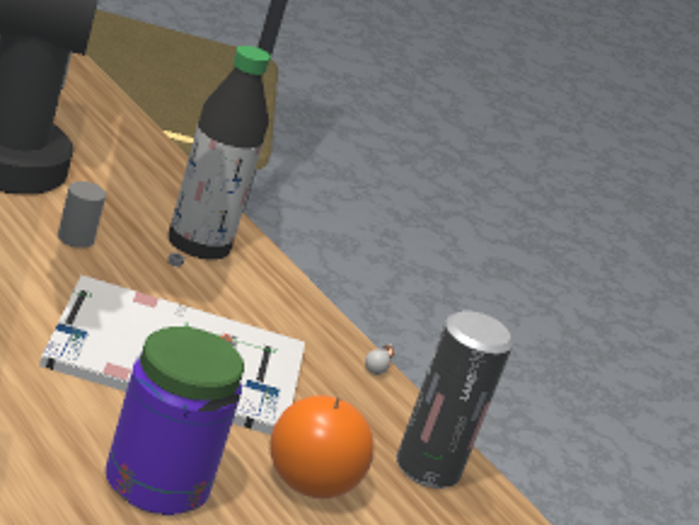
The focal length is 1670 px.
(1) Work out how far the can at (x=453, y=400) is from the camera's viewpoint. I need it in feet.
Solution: 4.1
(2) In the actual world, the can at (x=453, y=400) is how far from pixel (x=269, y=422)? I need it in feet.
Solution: 0.5
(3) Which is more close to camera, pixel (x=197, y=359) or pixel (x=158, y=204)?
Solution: pixel (x=197, y=359)
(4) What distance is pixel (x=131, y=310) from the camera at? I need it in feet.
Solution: 4.5
